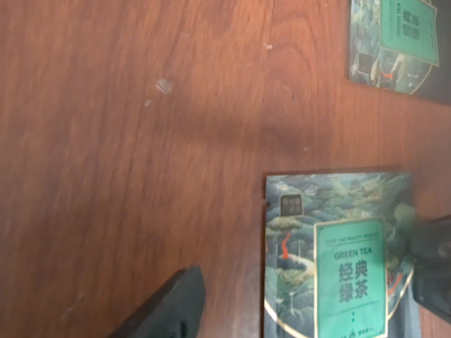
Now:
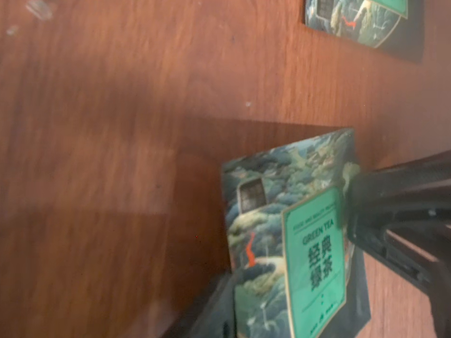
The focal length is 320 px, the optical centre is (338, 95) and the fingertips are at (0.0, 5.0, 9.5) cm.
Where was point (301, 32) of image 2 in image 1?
[346, 86]
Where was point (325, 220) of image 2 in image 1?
[362, 246]
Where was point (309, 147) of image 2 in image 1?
[354, 180]
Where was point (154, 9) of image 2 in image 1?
[237, 79]
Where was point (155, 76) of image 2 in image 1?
[237, 131]
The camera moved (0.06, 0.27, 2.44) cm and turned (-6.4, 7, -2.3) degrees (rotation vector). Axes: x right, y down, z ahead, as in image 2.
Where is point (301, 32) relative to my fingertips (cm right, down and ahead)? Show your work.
Match in image 1: (346, 86)
Lens distortion: small, but non-square pixels can throw off triangulation
Depth ≈ 13.8 cm
Right of the camera ≈ -1.6 cm
Down from the camera ≈ -2.5 cm
Offset = (right, down, depth) - fingertips = (-1.6, -2.5, 13.8) - (0.0, 5.0, 9.5) = (-1.6, -7.5, 4.3) cm
Between the fingers? no
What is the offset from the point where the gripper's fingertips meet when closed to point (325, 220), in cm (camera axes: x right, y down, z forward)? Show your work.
Match in image 1: (362, 246)
Lens distortion: small, but non-square pixels can throw off triangulation
Depth ≈ 12.5 cm
Right of the camera ≈ -0.5 cm
Down from the camera ≈ 4.6 cm
Offset = (right, down, depth) - fingertips = (-0.5, 4.6, 12.5) - (0.0, 5.0, 9.5) = (-0.5, -0.4, 3.0) cm
Between the fingers? no
